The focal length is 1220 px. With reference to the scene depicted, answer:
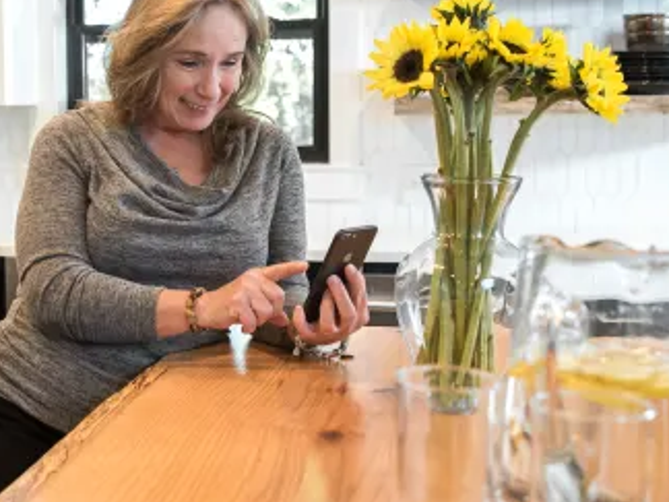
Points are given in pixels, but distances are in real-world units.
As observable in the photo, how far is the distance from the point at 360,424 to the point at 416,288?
174mm

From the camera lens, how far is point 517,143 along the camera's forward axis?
1334mm

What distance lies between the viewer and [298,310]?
1649 millimetres

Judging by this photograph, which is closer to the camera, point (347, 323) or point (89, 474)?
point (89, 474)

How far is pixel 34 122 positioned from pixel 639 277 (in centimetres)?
344

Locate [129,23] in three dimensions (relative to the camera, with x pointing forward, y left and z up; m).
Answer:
(1.88, 0.32, 0.36)

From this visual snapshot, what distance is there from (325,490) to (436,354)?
0.86ft

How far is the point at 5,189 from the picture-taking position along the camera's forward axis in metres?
3.98

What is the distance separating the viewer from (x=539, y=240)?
2.54 feet

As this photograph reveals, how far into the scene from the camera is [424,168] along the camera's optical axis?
12.9 feet

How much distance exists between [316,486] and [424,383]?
15.3 inches

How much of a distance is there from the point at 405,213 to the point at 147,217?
2.17 metres

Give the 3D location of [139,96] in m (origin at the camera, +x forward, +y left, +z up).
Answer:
(1.85, 0.30, 0.24)

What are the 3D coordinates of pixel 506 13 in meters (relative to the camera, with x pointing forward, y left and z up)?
(3.81, -0.52, 0.73)

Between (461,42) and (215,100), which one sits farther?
(215,100)

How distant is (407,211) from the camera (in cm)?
391

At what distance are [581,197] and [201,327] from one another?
2.44 m

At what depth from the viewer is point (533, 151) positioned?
152 inches

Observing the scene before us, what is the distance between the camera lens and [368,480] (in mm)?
1125

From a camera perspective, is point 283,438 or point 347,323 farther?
point 347,323

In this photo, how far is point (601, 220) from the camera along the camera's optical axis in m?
3.89
